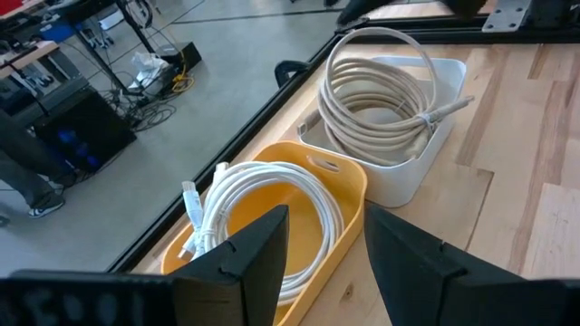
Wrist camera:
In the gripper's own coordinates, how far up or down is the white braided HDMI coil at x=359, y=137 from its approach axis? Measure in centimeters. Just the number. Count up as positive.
-2.9
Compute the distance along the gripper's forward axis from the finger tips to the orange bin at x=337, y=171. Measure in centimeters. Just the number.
21.6
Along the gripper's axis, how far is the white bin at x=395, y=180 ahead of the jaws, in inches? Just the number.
7.7
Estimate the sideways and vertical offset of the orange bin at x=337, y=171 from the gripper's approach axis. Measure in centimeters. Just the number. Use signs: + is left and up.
(-4.0, -6.6)
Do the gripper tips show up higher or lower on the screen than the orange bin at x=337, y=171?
lower
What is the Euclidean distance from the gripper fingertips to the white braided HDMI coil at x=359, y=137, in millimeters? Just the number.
241
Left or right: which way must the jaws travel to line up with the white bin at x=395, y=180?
right
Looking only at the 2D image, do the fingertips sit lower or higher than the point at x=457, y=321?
higher
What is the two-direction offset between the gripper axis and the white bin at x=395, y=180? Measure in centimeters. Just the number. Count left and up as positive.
(-10.1, -6.9)
